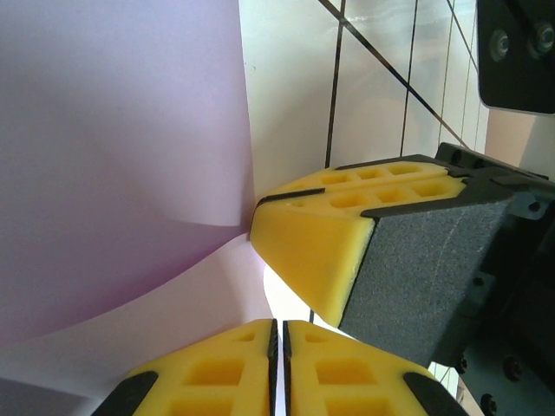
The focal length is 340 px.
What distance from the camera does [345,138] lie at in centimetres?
17.3

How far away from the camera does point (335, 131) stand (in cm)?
16.3

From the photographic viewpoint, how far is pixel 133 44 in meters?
0.083

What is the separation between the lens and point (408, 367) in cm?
6.5

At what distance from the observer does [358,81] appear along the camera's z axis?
0.178 metres

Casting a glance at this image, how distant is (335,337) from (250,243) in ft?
0.176

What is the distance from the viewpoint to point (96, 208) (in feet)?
0.262

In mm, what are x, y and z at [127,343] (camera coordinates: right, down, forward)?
(-39, 35, 89)

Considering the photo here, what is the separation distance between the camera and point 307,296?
10.1 centimetres

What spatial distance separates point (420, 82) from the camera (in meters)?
0.258

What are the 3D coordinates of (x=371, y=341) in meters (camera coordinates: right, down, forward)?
(0.028, 0.039, 0.101)

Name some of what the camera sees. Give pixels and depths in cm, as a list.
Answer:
- sheet (121,156): 8.4 cm

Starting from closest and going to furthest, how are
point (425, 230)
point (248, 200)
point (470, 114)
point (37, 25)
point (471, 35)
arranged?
point (37, 25), point (425, 230), point (248, 200), point (471, 35), point (470, 114)

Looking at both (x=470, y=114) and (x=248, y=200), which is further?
(x=470, y=114)

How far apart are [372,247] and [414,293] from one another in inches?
0.78

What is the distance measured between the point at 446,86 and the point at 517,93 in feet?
0.784

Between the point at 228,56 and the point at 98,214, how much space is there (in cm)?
6.2

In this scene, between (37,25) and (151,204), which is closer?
(37,25)
